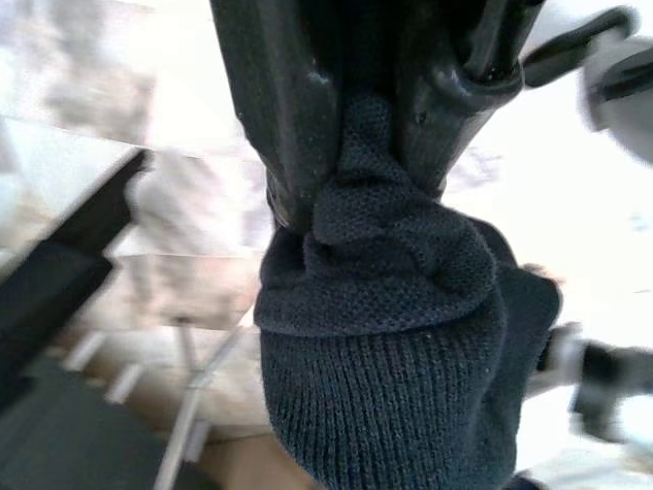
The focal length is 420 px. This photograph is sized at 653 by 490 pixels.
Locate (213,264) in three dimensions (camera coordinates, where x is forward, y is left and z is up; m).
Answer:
(0.990, 0.268, -0.045)

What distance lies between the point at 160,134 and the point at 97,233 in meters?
0.269

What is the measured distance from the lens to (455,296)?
0.063 metres

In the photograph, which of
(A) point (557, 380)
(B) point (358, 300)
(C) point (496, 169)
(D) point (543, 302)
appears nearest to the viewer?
(B) point (358, 300)

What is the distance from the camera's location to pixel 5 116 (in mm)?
843

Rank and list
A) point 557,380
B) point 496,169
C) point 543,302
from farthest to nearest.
1. point 496,169
2. point 557,380
3. point 543,302

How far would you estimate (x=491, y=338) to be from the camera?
0.066m

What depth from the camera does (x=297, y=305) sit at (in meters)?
0.069

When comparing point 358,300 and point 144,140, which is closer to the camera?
point 358,300

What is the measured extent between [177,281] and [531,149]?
834 mm

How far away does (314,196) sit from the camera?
0.226 ft

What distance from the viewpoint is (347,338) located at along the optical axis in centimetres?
6.3

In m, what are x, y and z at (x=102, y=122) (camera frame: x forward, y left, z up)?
(0.914, 0.493, 0.271)

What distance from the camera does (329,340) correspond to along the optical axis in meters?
0.065

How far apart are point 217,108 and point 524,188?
2.196ft

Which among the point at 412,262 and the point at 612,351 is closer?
the point at 412,262

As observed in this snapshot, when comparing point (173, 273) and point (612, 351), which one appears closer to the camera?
point (612, 351)

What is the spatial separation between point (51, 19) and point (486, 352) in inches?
38.89

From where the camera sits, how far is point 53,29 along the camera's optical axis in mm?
781

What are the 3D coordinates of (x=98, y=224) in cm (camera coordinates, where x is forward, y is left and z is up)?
(84.9, 46.4, 4.2)

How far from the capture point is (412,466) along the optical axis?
0.066m

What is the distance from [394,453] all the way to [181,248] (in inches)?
34.38
